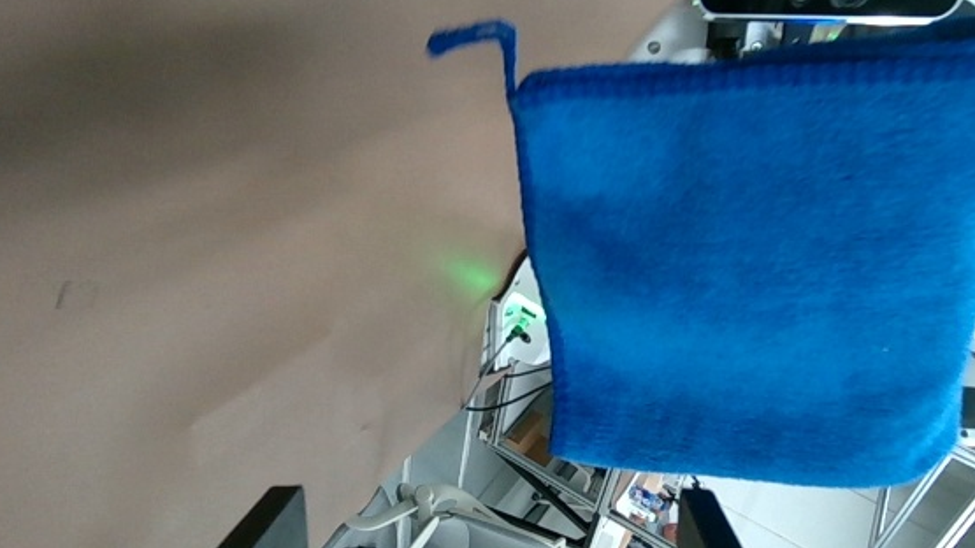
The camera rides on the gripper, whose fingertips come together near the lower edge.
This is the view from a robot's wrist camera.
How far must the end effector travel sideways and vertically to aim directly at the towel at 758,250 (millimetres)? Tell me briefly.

77 millimetres right and 66 millimetres up should do it.

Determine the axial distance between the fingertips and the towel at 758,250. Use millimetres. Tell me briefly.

Looks like 46 millimetres.

